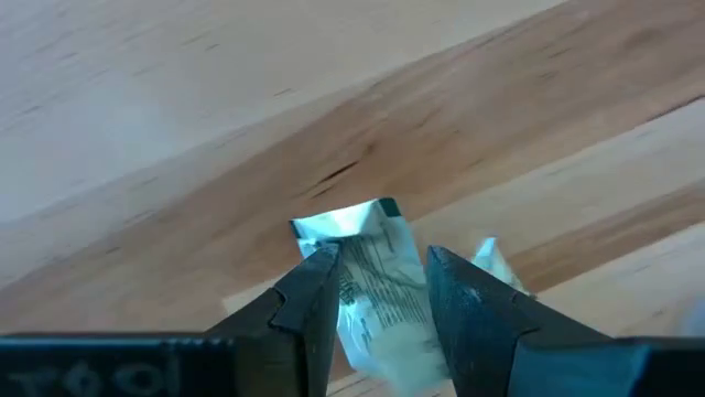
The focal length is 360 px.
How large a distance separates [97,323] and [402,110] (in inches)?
4.24

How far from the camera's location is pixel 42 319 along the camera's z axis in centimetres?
10.0

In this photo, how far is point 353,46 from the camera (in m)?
0.095

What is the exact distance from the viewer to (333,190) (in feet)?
0.341

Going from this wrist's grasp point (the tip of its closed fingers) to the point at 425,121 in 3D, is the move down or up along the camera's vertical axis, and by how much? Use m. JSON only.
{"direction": "up", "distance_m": 0.042}

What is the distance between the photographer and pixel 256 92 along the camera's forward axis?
0.094m

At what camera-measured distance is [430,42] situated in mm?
98

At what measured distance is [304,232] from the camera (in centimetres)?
10.4

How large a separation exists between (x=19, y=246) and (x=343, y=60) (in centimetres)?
10.0

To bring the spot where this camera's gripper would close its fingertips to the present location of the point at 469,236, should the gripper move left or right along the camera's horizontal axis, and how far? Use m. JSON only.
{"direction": "right", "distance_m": 0.027}

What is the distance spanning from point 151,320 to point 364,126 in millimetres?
85

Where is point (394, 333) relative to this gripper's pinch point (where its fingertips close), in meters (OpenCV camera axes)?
(0.002, 0.020, -0.003)

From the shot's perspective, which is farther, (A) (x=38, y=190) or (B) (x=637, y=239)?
(B) (x=637, y=239)

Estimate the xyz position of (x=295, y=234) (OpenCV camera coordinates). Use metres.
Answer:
(-0.018, 0.009, 0.105)

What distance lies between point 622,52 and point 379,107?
0.078 metres

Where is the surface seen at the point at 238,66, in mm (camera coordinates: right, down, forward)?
(-30, -35, 92)

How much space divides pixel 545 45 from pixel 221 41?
0.091 meters

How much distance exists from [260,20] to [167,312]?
0.086 meters

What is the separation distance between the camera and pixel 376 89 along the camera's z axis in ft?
0.325

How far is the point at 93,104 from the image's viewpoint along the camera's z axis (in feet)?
0.291

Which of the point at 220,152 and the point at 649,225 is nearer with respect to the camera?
the point at 220,152

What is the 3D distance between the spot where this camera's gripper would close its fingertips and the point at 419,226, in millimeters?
15

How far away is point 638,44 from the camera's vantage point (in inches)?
4.25

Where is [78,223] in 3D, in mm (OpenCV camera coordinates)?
(-74, 6, 95)

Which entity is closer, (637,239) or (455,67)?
(455,67)
